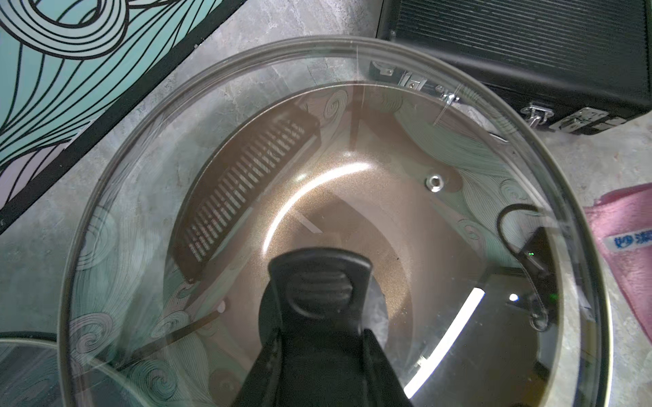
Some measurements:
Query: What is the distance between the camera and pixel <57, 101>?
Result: The depth is 10.2 in.
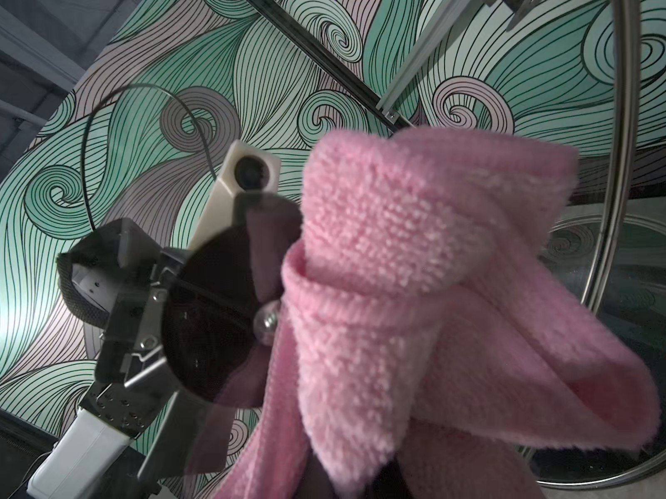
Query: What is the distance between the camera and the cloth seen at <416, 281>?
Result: The depth is 2.3 in.
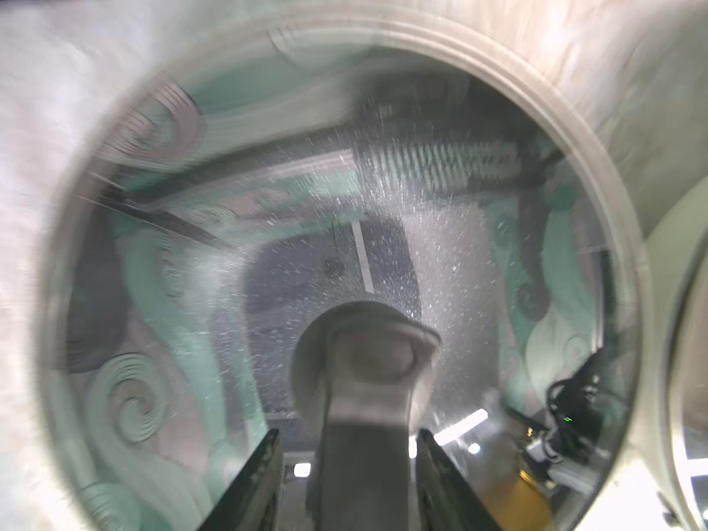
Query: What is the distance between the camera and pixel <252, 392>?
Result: The depth is 9.3 in.
